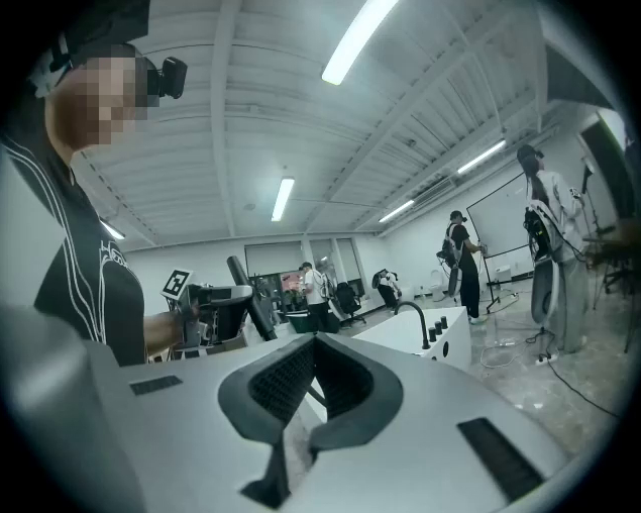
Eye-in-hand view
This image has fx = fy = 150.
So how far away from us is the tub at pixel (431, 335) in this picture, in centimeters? roughly 73.2 cm
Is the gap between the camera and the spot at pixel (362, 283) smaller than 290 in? yes
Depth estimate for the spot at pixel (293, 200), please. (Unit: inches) roughly 110.6 in
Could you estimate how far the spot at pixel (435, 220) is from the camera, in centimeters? roughly 357.1 cm
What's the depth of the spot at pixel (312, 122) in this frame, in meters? roughly 1.386 m
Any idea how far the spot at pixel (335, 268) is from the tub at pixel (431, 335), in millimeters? roughly 3672 mm
